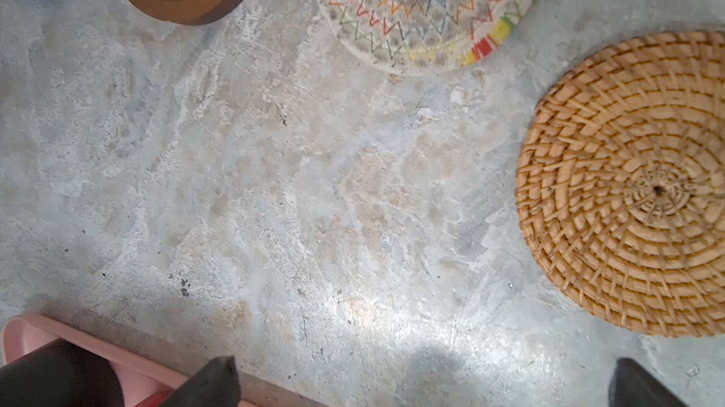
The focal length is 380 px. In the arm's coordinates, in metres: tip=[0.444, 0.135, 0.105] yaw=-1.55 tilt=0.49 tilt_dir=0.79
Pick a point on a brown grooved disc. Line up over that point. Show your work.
Brown grooved disc: pixel (690, 168)
Going straight down, the gripper lands at: (475, 257)
Gap right in the image ≈ 0.078 m
Gap up in the image ≈ 0.043 m
Image right, in the arm's axes = (cos(yaw), sin(yaw)) = (cos(-1.55), sin(-1.55)) = (0.021, -1.000)
Image up, in the arm's axes = (-sin(yaw), cos(yaw)) = (1.000, 0.021)
Move = gap right × image right + gap up × image up = 0.078 × (0.021, -1.000) + 0.043 × (1.000, 0.021) = (0.045, -0.077) m
Target = tip + move = (0.444, 0.135) + (0.045, -0.077) = (0.489, 0.058) m
Distance to move = √(0.045² + (-0.077)²) = 0.089 m
Already lined up (within 0.02 m)? 0.089 ≥ 0.02, so no
